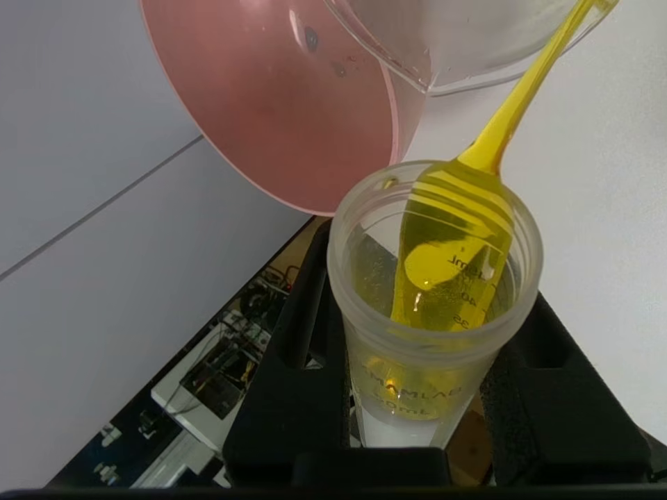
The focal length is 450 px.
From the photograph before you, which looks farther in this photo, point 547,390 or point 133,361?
point 133,361

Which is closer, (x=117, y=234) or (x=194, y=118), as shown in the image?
(x=194, y=118)

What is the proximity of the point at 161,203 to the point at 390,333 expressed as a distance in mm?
399

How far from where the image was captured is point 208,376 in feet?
8.152

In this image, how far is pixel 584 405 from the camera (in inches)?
2.68

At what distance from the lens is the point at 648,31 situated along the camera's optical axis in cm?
16.3

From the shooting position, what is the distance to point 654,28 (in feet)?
0.529

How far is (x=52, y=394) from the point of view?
18.28 inches

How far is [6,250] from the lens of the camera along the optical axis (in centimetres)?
32.1

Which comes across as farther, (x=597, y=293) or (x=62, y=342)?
(x=62, y=342)

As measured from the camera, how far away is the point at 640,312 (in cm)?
25.5

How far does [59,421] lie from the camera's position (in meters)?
0.504

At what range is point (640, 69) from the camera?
17.3cm

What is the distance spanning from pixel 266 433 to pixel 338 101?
0.229m

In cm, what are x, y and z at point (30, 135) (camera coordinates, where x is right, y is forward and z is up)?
(-18.4, 28.5, 7.0)

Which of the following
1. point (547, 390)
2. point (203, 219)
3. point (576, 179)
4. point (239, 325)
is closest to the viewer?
point (547, 390)

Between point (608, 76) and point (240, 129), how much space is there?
0.635ft

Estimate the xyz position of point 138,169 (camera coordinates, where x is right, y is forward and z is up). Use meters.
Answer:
(-0.159, 0.379, 0.066)

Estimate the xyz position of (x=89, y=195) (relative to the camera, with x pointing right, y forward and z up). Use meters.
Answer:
(-0.184, 0.353, 0.041)

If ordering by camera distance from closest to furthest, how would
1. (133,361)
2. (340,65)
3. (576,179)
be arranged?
(576,179), (340,65), (133,361)

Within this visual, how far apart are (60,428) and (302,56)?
487mm

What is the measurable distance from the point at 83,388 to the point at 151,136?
30.3 centimetres

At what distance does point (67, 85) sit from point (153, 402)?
2.489m
